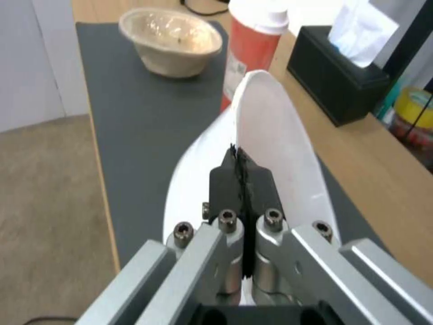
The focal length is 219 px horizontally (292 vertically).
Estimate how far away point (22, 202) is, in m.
1.012
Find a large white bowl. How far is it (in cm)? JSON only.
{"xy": [271, 135], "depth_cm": 23.8}
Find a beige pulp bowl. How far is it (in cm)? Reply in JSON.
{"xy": [174, 40], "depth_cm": 51.8}
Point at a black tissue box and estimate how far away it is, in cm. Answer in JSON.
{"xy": [336, 86], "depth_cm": 51.2}
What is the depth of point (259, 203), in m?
0.102
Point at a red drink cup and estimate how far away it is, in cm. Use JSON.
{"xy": [246, 49], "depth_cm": 31.2}
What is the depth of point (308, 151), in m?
0.252
